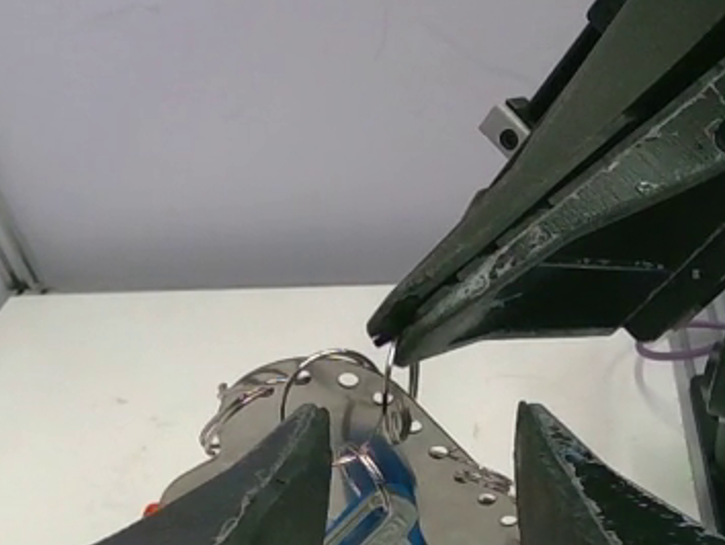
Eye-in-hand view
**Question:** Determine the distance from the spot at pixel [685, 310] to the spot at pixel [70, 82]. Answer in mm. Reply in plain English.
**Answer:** Measured point to point, the spot at pixel [685, 310] and the spot at pixel [70, 82] are 743 mm apart.

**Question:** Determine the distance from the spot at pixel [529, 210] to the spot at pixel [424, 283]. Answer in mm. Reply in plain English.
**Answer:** Measured point to point, the spot at pixel [529, 210] and the spot at pixel [424, 283] are 26 mm apart.

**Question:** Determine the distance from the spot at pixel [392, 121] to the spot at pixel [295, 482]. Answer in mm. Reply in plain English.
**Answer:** Measured point to point, the spot at pixel [392, 121] and the spot at pixel [295, 482] are 687 mm apart.

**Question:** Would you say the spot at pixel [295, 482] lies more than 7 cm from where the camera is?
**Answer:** yes

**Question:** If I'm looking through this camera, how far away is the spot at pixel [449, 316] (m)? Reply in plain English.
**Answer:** The z-distance from the camera to the spot at pixel [449, 316] is 0.156 m.

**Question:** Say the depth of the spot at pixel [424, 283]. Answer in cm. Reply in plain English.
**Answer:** The spot at pixel [424, 283] is at a depth of 15.7 cm.

